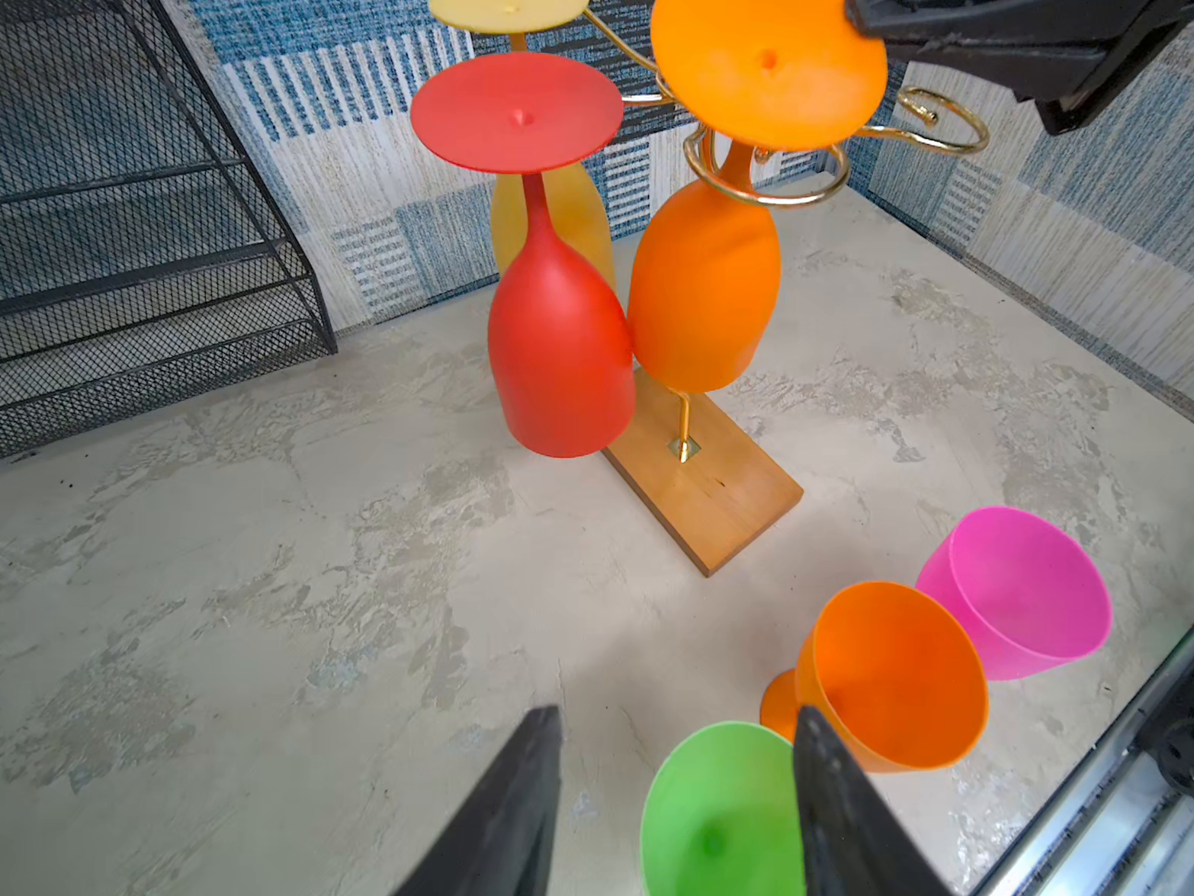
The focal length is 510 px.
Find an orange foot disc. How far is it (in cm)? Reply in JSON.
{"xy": [774, 71], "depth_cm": 16.0}
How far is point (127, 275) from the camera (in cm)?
45.8
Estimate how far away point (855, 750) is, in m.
0.24
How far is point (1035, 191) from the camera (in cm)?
66.5
